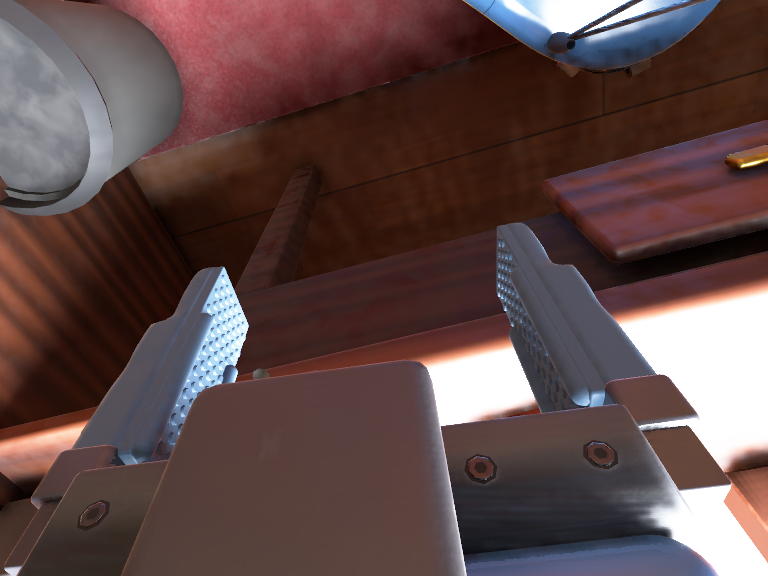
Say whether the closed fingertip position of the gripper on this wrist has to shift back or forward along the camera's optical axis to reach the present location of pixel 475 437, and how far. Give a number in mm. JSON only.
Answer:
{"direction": "back", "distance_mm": 88}

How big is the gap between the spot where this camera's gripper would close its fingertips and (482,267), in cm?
26.4

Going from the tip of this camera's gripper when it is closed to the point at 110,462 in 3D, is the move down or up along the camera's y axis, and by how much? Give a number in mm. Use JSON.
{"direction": "down", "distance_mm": 39}

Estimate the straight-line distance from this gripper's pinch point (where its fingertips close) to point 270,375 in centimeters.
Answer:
19.5

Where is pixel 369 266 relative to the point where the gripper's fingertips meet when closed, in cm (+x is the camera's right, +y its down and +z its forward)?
(-0.9, -2.0, 30.8)

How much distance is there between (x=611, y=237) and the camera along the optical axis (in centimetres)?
32.8

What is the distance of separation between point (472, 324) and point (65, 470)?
25.5 cm

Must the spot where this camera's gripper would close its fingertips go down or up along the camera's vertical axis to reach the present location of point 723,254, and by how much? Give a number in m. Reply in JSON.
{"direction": "up", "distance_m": 0.022}

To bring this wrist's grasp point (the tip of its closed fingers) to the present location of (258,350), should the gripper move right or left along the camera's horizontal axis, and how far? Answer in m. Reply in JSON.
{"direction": "left", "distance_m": 0.106}

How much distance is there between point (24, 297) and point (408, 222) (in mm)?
742

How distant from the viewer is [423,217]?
3.443 feet

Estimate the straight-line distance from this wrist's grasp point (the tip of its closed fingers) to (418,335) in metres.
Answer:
0.165

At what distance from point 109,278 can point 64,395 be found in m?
0.240

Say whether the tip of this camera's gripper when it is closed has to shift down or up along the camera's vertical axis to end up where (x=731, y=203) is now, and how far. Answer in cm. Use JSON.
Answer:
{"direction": "up", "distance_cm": 5.9}

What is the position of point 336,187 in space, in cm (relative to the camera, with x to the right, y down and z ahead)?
(-11.0, -23.3, 100.5)

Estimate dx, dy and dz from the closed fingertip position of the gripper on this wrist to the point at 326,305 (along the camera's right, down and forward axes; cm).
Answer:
(-4.9, 2.0, 26.5)

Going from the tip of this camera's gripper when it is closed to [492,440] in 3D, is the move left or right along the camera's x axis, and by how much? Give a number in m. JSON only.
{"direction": "right", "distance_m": 0.024}

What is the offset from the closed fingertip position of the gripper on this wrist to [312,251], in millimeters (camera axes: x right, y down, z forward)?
(-173, -88, 933)

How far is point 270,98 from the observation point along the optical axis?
0.885 metres

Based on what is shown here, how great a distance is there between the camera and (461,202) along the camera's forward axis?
1.031 metres
